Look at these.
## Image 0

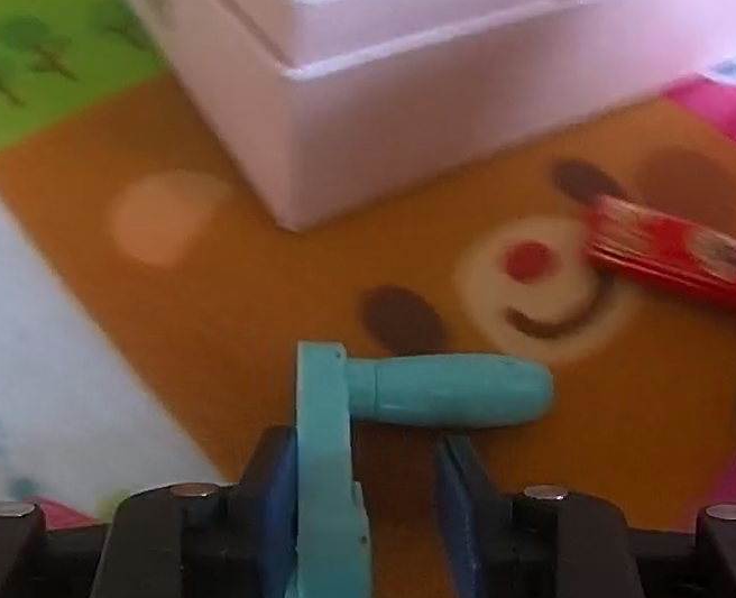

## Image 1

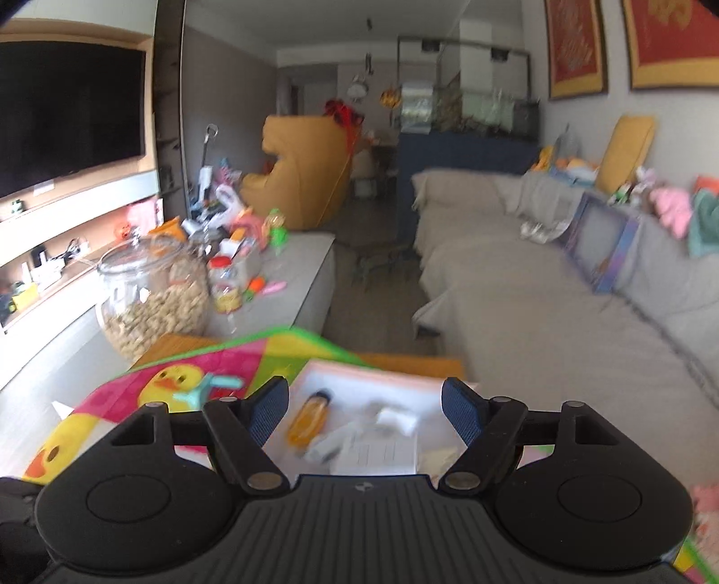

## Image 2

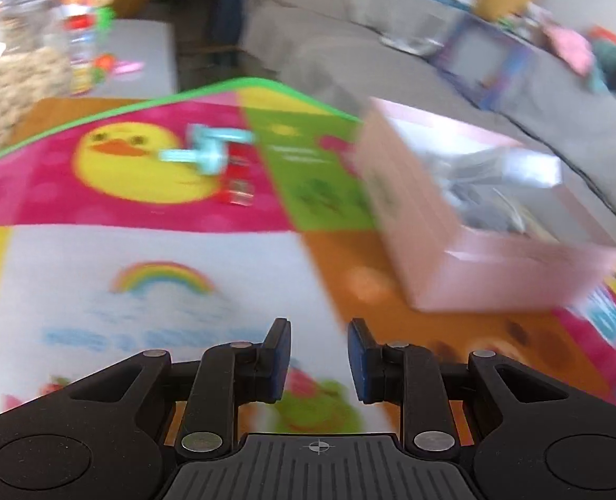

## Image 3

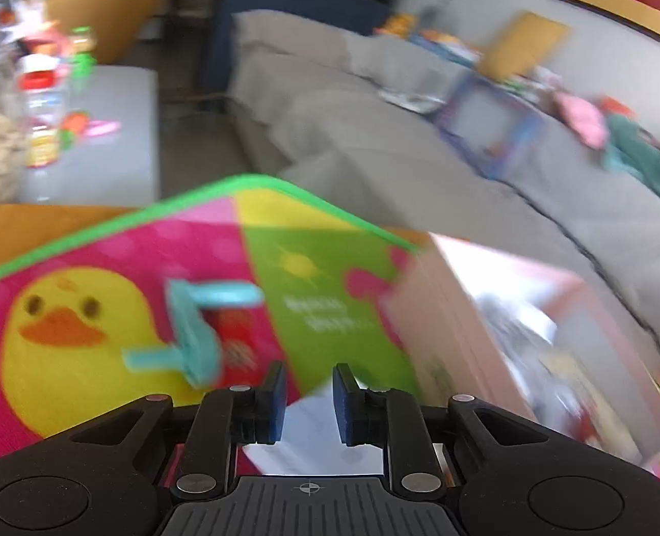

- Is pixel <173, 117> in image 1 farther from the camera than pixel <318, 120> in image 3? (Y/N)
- Y
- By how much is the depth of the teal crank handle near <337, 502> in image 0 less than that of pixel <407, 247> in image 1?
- 181.3 centimeters
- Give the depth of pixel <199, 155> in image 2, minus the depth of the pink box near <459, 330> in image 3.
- 7.7 centimeters
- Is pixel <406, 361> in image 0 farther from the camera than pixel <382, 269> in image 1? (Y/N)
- N
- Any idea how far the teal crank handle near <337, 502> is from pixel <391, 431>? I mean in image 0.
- ~5.5 centimeters
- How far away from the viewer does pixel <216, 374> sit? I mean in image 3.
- ~17.3 centimeters
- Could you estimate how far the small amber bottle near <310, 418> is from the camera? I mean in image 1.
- ~35.1 centimeters
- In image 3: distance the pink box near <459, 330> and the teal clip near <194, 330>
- ~14.1 centimeters
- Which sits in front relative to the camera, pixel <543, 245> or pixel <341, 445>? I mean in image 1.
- Pixel <341, 445>
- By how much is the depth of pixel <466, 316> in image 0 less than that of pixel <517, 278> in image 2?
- 3.6 centimeters
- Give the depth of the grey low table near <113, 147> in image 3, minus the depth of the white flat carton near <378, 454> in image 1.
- 27.7 centimeters
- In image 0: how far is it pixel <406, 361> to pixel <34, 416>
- ~8.4 centimeters
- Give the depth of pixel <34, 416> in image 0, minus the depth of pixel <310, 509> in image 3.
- 12.3 centimeters
